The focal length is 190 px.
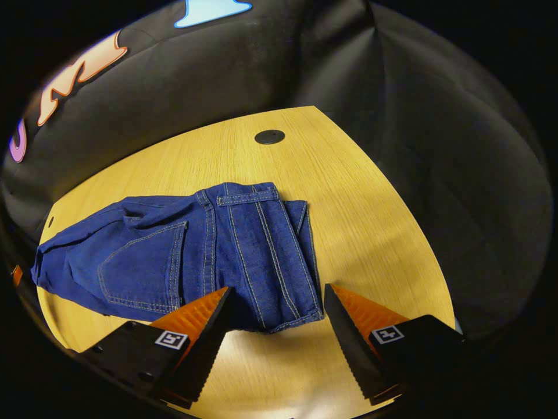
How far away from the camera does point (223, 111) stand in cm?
37.0

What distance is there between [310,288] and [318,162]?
199 millimetres

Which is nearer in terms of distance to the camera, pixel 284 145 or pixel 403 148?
pixel 284 145

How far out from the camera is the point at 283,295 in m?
0.140

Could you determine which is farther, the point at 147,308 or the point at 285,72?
the point at 285,72

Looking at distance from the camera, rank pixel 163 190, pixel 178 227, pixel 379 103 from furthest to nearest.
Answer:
pixel 379 103 > pixel 163 190 > pixel 178 227

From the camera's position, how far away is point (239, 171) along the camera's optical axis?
10.50 inches

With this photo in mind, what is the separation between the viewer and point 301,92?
391mm

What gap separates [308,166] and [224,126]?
240 mm

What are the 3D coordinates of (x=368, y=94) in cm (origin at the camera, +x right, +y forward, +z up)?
(24.4, 37.7, 35.7)

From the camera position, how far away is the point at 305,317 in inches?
5.08

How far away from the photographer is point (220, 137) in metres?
0.338

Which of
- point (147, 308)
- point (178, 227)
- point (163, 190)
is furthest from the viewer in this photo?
point (163, 190)

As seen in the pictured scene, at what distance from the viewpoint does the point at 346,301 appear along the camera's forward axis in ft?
0.354

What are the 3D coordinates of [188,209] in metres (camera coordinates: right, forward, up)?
(-0.102, 0.194, 0.001)

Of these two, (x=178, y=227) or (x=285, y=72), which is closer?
(x=178, y=227)

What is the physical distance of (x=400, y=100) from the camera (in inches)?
12.66

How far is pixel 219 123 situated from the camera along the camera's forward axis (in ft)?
1.259

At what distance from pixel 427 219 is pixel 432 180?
0.407 feet

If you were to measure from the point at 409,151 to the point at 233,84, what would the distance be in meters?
0.466

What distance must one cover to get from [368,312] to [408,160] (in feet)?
1.574

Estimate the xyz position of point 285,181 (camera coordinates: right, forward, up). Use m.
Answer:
(0.009, 0.247, 0.042)

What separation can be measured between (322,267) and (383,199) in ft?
0.431
